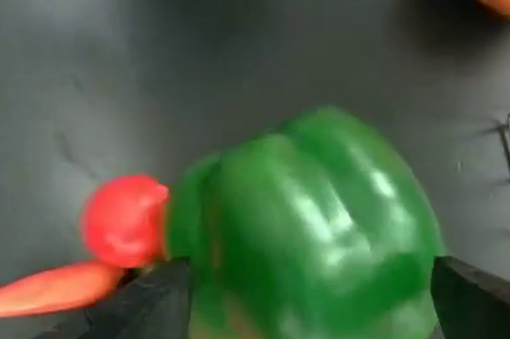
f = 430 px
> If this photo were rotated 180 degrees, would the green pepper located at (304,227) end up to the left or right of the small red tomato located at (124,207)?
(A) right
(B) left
B
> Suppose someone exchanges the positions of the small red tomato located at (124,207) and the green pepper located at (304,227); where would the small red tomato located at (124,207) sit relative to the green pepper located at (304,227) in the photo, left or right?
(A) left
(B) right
B
